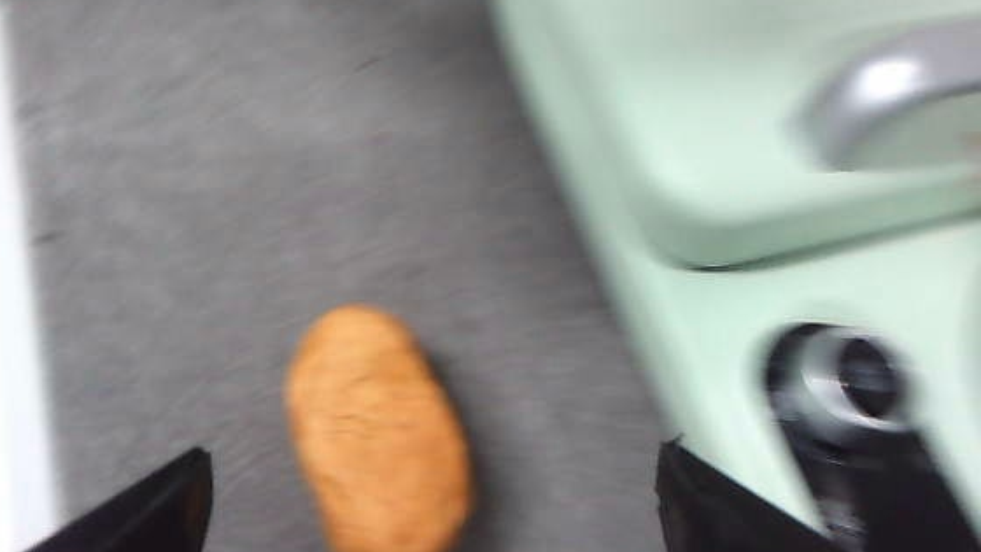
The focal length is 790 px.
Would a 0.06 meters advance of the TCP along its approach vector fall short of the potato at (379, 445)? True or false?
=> True
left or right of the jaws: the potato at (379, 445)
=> left
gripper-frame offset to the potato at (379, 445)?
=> Left by 0.018 meters, down by 0.063 meters, forward by 0.105 meters
